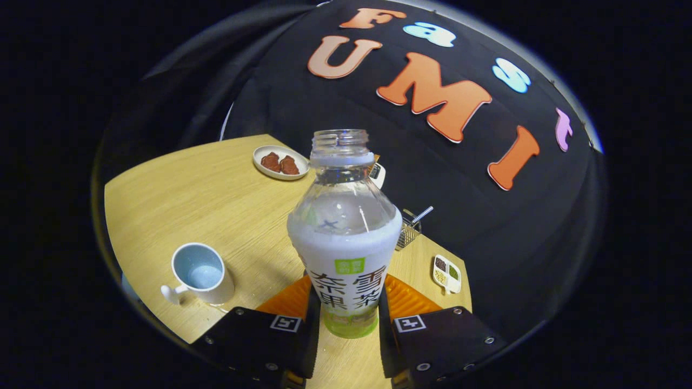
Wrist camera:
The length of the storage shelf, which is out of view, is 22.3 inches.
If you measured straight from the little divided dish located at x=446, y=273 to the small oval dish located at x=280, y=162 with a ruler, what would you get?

About 73 cm.

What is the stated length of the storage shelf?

The stated length of the storage shelf is 22.3 inches.

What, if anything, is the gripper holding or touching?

A clear bottle with a white-and-green label

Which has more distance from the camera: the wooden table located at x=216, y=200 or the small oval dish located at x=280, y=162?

The small oval dish.

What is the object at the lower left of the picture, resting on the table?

A mug with a light blue interior

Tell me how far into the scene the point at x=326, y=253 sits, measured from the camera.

About 7 cm.

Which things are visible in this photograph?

A bottle, a mug, a plate of brown food, a small divided dish, a wire mesh container, a wooden table, a dark backdrop with colourful letters, and a gripper are visible.

